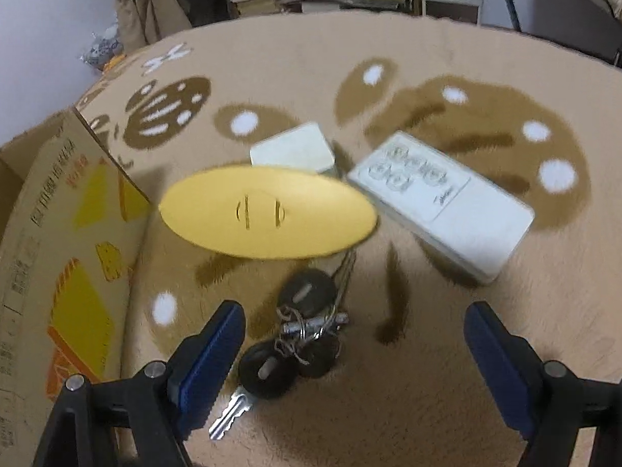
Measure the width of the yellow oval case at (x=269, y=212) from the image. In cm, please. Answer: Approximately 5 cm.
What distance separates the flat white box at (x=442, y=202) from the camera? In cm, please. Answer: Maybe 17 cm.
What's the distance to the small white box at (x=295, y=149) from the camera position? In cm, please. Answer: 20 cm.
